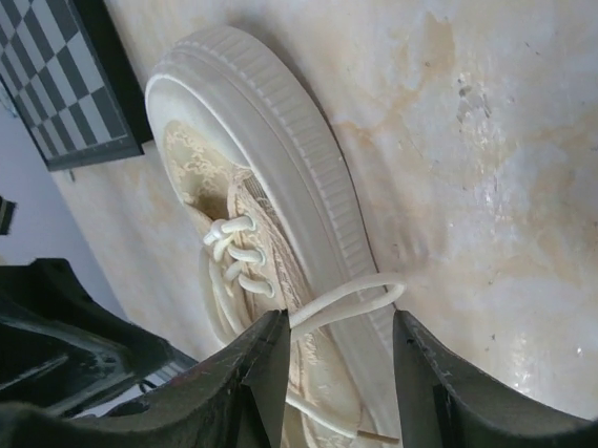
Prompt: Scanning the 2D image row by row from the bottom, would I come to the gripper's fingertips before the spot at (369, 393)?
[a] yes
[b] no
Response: [b] no

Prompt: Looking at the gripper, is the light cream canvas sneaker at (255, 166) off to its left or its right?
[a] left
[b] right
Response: [a] left

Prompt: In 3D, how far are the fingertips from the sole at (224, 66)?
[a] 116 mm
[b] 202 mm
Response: [a] 116 mm

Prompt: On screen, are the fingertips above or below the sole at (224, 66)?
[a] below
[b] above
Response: [a] below

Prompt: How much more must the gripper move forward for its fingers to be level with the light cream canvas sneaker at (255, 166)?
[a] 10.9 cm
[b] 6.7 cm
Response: [b] 6.7 cm

